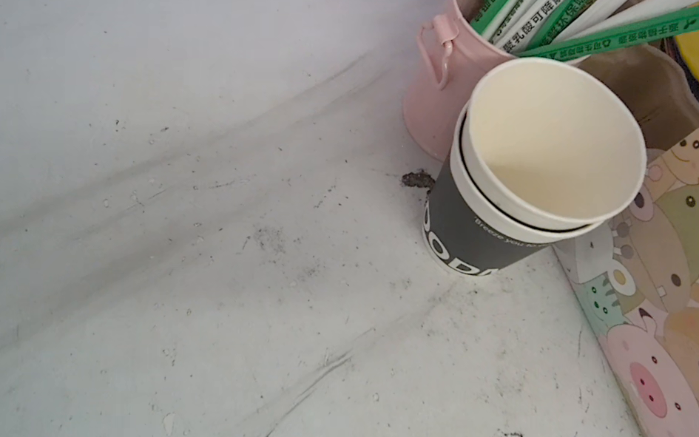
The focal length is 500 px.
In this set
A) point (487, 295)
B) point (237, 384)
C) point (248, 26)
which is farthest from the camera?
point (248, 26)

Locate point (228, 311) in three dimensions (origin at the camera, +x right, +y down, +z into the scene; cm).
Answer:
(-7.9, 5.5, 31.9)

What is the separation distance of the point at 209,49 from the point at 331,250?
7.30 inches

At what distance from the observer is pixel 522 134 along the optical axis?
0.296 meters

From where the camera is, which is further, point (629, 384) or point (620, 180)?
point (629, 384)

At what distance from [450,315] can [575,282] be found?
8.5cm

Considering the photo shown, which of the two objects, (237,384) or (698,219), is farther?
(237,384)

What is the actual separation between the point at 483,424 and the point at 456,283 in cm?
8.3

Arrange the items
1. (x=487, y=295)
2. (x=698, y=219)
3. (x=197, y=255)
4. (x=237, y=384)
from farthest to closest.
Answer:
1. (x=487, y=295)
2. (x=197, y=255)
3. (x=237, y=384)
4. (x=698, y=219)

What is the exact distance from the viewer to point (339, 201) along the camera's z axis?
1.185 feet

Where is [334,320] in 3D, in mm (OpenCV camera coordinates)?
(-11, 61, 328)

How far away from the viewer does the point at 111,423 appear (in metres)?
0.285

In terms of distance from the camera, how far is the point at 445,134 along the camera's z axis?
0.360 metres

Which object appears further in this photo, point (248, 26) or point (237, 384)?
point (248, 26)

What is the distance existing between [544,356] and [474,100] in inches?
7.01

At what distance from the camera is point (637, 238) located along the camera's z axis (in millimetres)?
290

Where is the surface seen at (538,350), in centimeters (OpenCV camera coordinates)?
(12.2, 8.0, 34.4)

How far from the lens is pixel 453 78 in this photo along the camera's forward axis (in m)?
0.316

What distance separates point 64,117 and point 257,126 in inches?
5.60

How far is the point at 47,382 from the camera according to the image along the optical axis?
28.7cm

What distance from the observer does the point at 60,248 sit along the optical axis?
0.316 metres

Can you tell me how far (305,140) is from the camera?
37.6cm

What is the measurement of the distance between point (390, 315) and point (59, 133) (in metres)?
0.265
